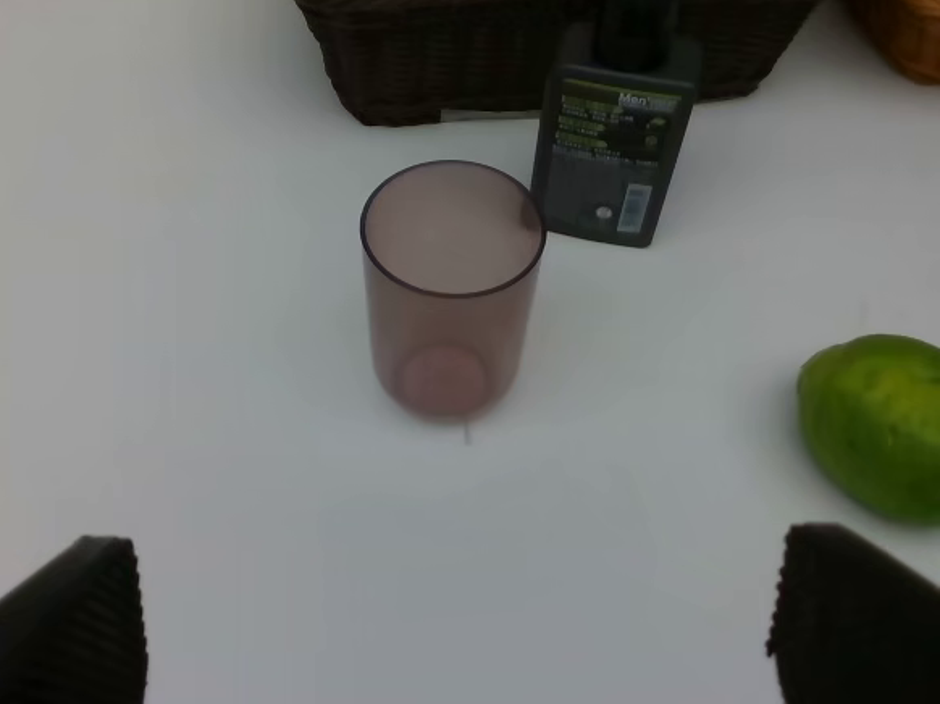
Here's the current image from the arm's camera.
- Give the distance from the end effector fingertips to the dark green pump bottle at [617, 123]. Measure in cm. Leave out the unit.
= 33.1
